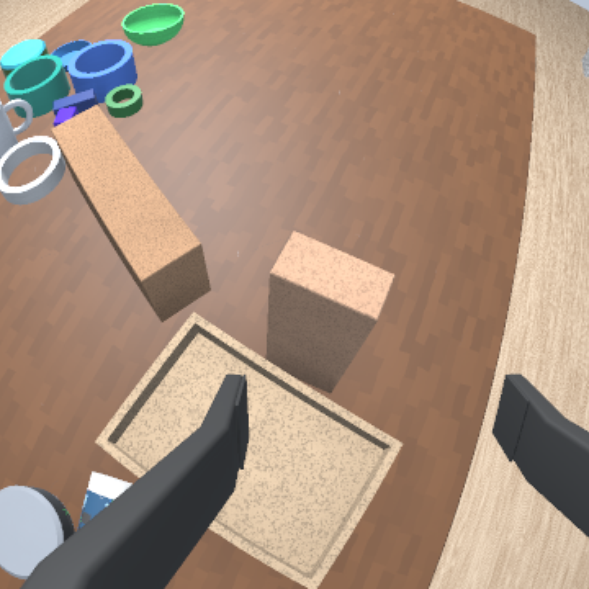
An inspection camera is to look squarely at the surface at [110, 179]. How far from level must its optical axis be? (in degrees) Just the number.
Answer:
90
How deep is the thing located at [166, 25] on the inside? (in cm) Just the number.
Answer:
3.8
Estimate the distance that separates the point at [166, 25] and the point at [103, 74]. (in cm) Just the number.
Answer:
21.0
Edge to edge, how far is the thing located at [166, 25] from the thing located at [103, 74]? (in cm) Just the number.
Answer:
3.6
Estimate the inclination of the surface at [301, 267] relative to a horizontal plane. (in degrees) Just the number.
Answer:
0
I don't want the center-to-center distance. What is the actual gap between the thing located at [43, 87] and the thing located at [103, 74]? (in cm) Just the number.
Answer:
1.0
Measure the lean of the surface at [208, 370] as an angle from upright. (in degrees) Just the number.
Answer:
90
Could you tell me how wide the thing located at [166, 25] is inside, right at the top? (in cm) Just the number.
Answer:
9.4
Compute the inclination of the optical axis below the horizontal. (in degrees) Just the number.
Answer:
64
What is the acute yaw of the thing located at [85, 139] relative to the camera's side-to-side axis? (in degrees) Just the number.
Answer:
51
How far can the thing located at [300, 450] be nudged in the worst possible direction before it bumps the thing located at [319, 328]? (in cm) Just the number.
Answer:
0.4
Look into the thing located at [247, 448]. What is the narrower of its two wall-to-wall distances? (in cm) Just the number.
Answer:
13.1
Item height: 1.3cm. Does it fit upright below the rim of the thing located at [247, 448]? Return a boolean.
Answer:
true
